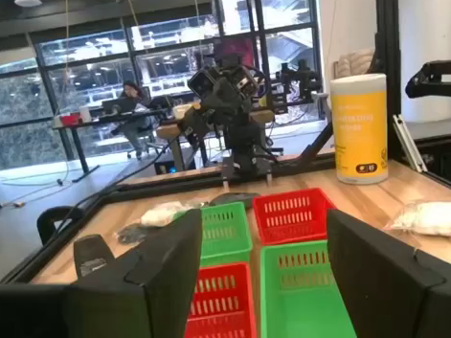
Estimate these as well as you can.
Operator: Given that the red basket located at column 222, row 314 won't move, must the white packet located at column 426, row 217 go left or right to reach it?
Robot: left
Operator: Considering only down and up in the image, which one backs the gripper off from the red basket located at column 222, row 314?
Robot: up
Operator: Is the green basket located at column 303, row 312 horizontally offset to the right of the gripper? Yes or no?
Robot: yes
